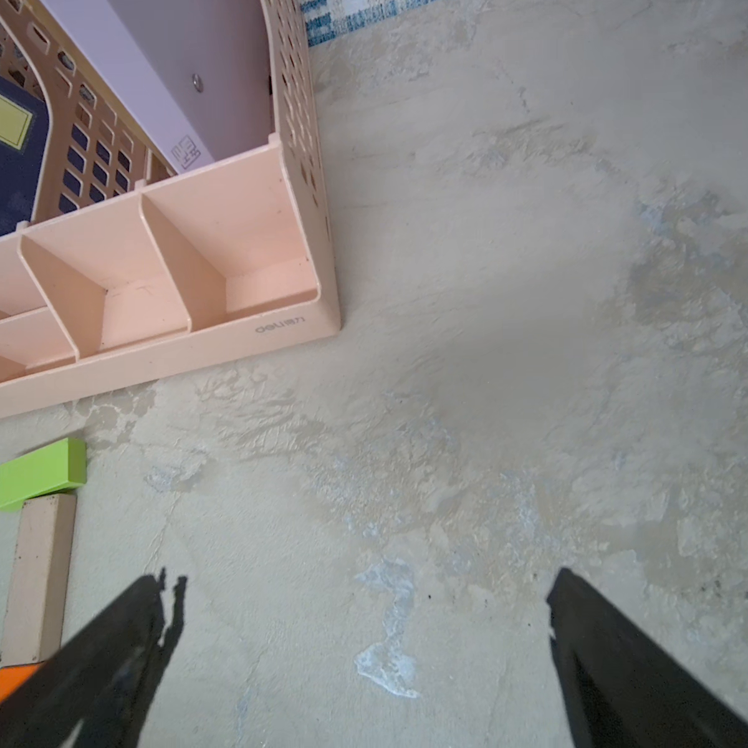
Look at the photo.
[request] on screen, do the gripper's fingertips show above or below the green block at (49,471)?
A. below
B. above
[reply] A
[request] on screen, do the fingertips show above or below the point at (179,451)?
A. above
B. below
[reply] B
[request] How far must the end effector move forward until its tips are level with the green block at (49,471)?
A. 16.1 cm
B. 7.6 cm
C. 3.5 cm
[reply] A
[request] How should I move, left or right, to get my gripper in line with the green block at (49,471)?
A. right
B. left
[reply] B
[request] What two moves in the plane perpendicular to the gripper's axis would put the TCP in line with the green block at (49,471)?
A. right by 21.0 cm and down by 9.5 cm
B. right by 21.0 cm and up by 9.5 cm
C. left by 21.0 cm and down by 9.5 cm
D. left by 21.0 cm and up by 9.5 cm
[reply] C
